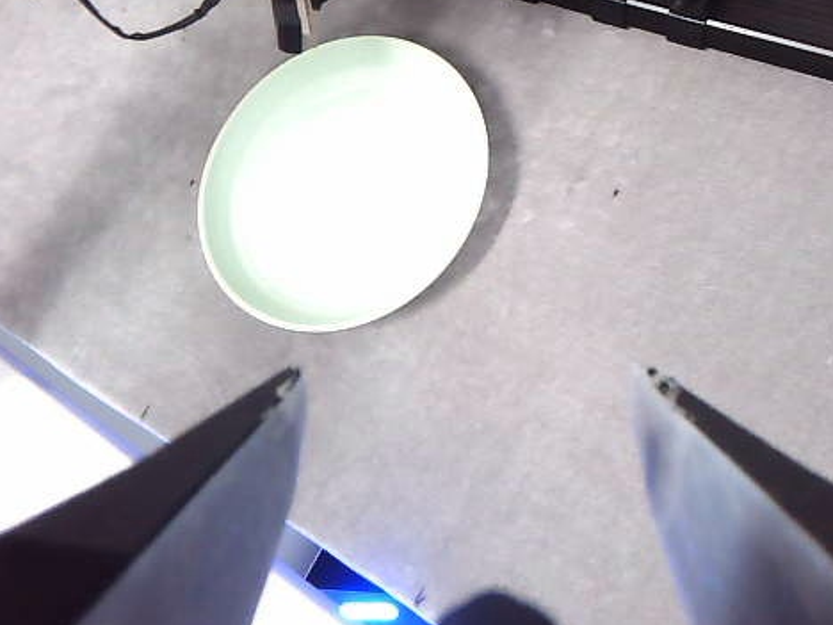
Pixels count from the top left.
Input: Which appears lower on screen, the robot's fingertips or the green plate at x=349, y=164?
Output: The robot's fingertips
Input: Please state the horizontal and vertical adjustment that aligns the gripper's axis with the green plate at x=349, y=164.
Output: 88 millimetres to the left, then 77 millimetres down
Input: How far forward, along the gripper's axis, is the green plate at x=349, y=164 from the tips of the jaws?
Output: 395 millimetres
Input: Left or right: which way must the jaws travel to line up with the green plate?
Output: Left
